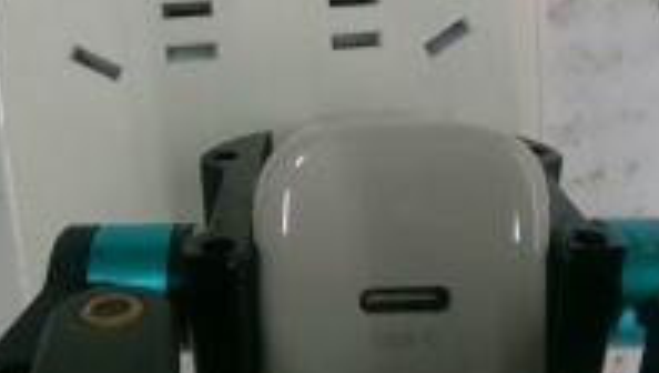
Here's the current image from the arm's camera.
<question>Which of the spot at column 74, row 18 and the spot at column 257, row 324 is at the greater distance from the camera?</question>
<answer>spot at column 74, row 18</answer>
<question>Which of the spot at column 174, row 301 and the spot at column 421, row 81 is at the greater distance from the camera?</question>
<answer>spot at column 421, row 81</answer>
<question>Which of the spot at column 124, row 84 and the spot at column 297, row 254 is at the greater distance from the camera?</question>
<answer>spot at column 124, row 84</answer>
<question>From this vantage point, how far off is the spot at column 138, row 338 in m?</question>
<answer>0.067</answer>
